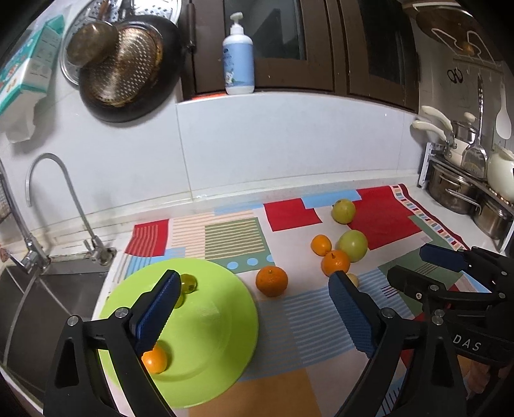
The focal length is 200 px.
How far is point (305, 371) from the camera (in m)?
0.156
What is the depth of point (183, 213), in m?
0.408
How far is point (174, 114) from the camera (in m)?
0.313
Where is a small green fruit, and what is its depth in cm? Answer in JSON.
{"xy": [343, 210], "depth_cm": 35.4}
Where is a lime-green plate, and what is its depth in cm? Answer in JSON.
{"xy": [208, 337], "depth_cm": 19.4}
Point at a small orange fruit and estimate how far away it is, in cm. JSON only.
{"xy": [320, 245], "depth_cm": 29.6}
